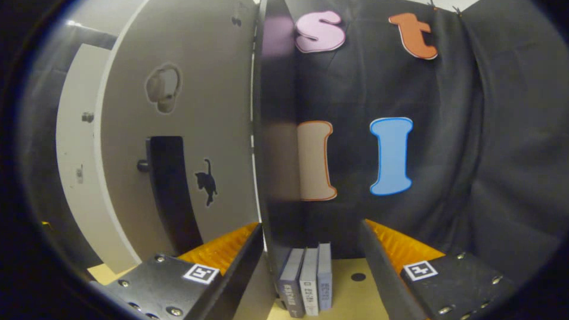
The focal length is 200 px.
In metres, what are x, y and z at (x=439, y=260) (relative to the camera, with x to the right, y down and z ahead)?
(0.075, 0.062, 0.060)

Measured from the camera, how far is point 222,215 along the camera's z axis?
25.2cm

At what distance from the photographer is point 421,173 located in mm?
586

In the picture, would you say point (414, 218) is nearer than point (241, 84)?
No

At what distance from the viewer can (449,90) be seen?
1.581ft

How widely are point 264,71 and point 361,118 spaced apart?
16.34 inches

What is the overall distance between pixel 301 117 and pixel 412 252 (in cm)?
61.3

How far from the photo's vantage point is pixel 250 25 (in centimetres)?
28.3

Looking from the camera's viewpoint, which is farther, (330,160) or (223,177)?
(330,160)

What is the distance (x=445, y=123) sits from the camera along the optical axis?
518 mm

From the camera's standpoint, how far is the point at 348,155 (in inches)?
25.28

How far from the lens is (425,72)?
501 millimetres

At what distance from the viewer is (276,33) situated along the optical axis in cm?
37.1

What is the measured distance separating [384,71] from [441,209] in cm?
69.1

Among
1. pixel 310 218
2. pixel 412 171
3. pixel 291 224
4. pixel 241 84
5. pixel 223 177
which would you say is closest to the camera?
pixel 223 177

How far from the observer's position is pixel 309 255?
482 mm

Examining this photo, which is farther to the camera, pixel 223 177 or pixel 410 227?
pixel 410 227

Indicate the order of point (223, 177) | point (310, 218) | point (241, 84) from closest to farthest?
point (223, 177) → point (241, 84) → point (310, 218)

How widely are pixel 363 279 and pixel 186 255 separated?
0.793 meters

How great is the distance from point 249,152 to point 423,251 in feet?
0.993

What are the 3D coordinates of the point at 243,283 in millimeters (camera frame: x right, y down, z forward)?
(-28, 86, 92)

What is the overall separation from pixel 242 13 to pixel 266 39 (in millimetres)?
85

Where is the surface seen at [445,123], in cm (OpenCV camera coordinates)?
(60.0, -14.7, 51.8)
